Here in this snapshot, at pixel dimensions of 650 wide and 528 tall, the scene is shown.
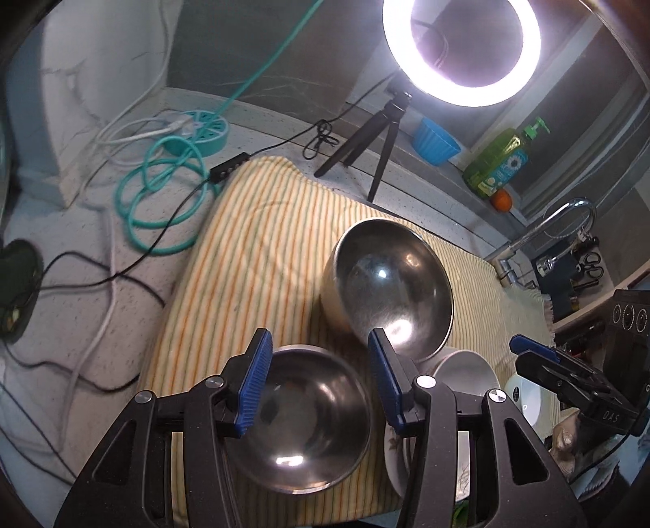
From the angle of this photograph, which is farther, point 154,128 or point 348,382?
point 154,128

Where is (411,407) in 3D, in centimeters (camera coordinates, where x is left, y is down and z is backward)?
(-3.0, 4.5, -6.9)

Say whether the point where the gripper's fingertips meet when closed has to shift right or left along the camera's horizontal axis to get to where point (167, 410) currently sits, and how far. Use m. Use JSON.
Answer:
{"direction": "left", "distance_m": 0.051}

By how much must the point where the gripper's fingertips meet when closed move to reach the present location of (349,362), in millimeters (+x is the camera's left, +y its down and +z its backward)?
(-29, 59, -107)

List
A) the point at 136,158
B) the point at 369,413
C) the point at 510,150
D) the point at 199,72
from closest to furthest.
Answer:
the point at 369,413 → the point at 136,158 → the point at 199,72 → the point at 510,150

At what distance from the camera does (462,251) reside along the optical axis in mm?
453

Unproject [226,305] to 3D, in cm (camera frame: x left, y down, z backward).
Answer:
(8.7, 3.3, -21.7)

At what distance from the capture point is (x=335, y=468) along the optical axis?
143 millimetres

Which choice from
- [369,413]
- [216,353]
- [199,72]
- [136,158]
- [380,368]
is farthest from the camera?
[199,72]

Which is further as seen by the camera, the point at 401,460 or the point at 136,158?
the point at 136,158

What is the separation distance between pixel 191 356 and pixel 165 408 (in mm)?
135

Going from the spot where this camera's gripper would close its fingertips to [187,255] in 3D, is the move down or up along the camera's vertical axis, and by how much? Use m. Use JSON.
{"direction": "up", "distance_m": 0.050}

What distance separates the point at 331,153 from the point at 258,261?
314 millimetres

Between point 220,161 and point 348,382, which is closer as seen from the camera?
point 348,382

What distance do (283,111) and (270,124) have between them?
0.036 meters

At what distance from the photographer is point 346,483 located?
6.80 inches

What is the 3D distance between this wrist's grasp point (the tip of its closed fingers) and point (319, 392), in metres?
0.090

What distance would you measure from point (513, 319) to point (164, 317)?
62.6 cm

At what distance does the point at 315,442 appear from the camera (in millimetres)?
174

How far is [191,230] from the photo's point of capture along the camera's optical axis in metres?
0.269

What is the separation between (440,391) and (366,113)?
565 mm

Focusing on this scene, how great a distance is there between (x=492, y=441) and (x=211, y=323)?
21.5cm

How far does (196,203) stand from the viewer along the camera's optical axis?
281mm

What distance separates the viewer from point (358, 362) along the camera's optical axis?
242mm

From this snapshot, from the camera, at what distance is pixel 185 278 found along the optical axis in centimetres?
20.8

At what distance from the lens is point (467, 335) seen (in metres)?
0.330

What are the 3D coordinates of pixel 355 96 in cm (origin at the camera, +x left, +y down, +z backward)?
(-7.8, -38.1, -45.3)
